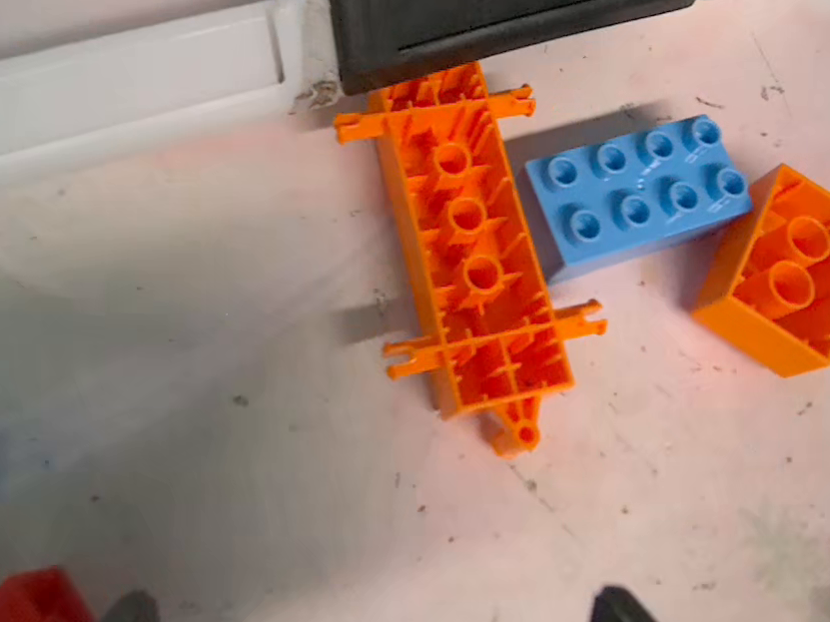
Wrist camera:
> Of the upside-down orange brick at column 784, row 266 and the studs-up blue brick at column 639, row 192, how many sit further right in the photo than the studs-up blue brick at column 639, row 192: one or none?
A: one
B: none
A
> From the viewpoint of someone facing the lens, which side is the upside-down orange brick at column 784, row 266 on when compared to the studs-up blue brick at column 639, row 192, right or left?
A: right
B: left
B
